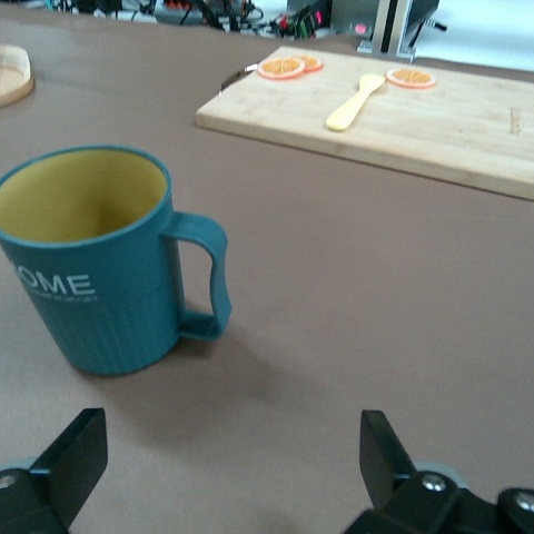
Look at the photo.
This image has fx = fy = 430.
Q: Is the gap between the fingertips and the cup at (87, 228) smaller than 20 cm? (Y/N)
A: Y.
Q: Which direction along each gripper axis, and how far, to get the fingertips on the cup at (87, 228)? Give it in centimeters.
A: Using the gripper's own axes, the move from the fingertips to the cup at (87, 228) is 9.1 cm left, 7.9 cm up and 9.4 cm forward.
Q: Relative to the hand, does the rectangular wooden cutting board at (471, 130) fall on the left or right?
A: Easy: right.
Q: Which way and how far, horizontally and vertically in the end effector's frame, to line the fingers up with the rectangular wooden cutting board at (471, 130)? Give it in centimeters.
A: Move the gripper 21.6 cm right and 17.7 cm up.
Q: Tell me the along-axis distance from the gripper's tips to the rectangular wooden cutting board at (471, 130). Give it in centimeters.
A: 27.1 cm.
